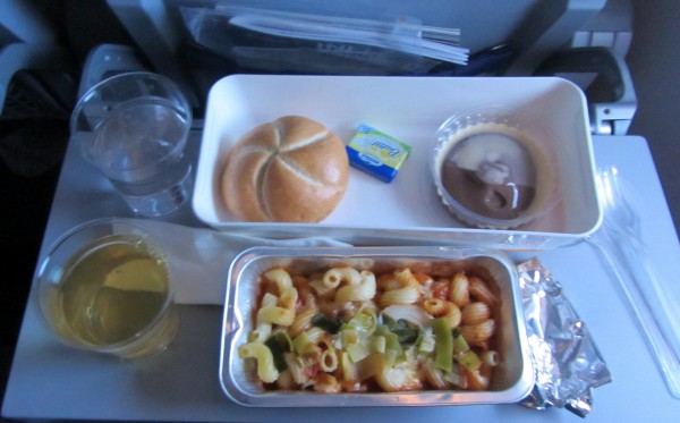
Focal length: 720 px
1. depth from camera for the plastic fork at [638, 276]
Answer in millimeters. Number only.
395
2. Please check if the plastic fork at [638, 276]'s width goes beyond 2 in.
No
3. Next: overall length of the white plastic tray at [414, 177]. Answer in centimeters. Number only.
23
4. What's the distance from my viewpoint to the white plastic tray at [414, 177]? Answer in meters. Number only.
0.43
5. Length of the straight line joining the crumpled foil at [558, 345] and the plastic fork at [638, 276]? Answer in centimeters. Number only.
7
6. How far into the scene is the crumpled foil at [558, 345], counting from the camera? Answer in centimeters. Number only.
37
